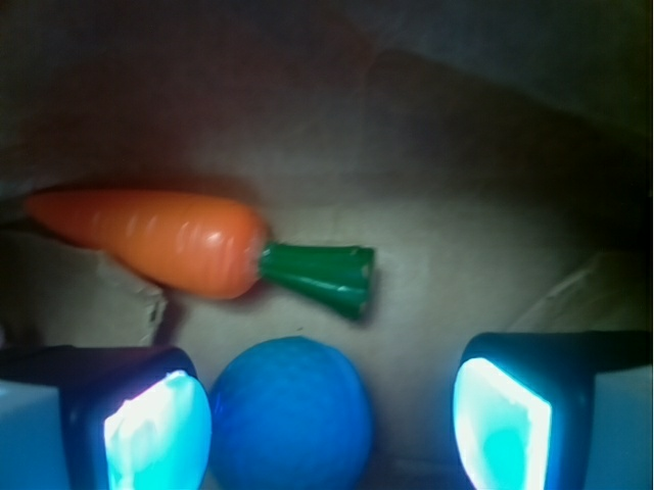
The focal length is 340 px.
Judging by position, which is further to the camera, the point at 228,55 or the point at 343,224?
the point at 343,224

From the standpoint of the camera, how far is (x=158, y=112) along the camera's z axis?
94 mm

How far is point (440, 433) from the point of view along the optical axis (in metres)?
0.093

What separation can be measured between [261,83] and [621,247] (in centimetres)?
10.9

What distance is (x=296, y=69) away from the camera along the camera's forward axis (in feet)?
0.269

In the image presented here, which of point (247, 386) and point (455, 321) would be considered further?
point (455, 321)

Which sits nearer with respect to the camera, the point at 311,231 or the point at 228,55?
the point at 228,55

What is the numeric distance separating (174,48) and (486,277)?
4.07 inches

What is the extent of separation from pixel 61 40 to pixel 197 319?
0.083 metres

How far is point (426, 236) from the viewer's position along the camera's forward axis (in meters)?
0.103

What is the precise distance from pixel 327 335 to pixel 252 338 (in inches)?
0.94

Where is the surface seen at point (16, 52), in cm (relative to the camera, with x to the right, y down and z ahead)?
(-6.5, -4.4, 6.6)

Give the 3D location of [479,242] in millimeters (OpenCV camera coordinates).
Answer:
(51, -2, 100)

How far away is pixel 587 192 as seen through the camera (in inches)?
3.58

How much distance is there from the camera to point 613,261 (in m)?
0.086

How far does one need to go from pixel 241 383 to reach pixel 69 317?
7.8cm

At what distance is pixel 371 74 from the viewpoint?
79 millimetres

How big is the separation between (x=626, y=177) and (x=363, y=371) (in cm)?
9.2

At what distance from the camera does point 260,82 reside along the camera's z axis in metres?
0.086

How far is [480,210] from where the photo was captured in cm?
10.0

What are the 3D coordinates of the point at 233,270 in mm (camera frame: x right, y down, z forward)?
(-21, 5, 92)
